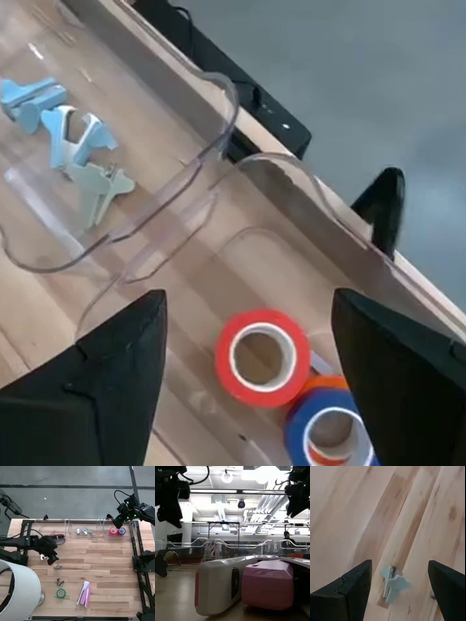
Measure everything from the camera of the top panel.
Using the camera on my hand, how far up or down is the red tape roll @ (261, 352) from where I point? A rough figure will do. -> Down 14 cm
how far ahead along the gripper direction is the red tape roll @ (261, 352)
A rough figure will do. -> 17 cm
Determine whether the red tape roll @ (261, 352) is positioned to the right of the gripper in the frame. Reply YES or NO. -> YES
